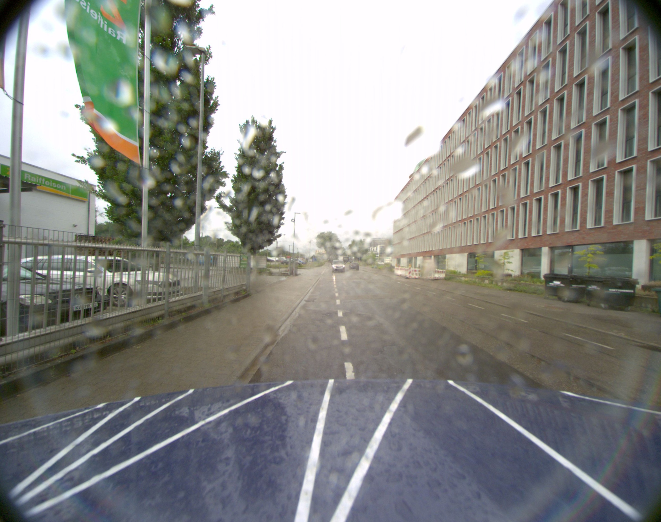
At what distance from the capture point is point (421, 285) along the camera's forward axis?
19547 mm

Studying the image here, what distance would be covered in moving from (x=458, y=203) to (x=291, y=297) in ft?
95.1

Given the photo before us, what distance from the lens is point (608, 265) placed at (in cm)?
1186

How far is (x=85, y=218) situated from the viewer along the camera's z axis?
22416 millimetres

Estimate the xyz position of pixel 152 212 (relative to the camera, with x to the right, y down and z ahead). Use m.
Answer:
(-6.70, -1.89, 8.66)

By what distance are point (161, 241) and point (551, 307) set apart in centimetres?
1829

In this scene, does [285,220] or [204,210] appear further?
[285,220]

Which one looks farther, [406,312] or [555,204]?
[555,204]

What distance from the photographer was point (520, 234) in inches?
773

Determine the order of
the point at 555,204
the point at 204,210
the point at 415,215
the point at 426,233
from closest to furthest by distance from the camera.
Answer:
the point at 204,210 → the point at 555,204 → the point at 426,233 → the point at 415,215

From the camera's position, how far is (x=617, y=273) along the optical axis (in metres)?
12.8

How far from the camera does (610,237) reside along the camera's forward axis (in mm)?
12984

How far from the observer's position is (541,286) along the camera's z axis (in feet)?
48.4

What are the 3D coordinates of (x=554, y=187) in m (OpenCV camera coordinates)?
(15.93, -5.43, 16.60)

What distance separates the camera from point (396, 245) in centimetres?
6649

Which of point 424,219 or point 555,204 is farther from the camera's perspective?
point 424,219

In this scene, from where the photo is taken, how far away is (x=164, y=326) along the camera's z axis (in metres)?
4.89

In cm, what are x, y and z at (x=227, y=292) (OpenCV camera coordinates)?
(-358, 100, 796)

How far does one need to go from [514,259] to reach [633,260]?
6.32m

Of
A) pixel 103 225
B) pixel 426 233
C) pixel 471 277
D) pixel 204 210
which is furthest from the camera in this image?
pixel 426 233

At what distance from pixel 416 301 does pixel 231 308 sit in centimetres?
764

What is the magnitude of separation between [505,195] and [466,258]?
8.71 metres

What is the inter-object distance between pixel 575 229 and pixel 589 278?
16.1ft
